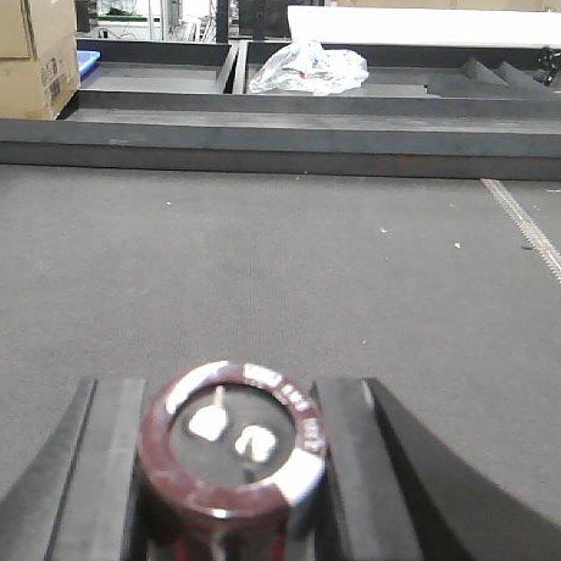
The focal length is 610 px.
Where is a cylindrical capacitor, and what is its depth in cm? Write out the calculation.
Location: (233, 445)
Opposite edges: (140, 465), (323, 465)
Size in the image = 323 - 140 = 183 px
True size ~ 2.6 cm
Distance from the camera = focal length * true size / size in the image = 610 * 2.6 / 183 = 8.7 cm
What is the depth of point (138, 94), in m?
1.184
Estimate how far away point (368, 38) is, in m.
2.046
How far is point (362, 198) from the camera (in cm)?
91.5
